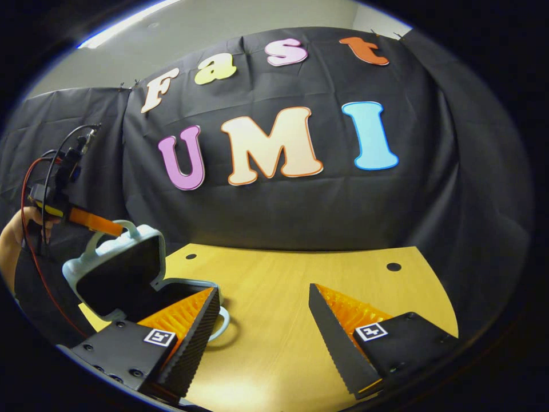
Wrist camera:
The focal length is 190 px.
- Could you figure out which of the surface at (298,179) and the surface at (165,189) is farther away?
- The surface at (165,189).
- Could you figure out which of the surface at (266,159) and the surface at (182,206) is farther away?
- The surface at (182,206).
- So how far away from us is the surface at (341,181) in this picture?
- 62.9 cm.
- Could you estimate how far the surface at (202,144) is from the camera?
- 71.3 cm.
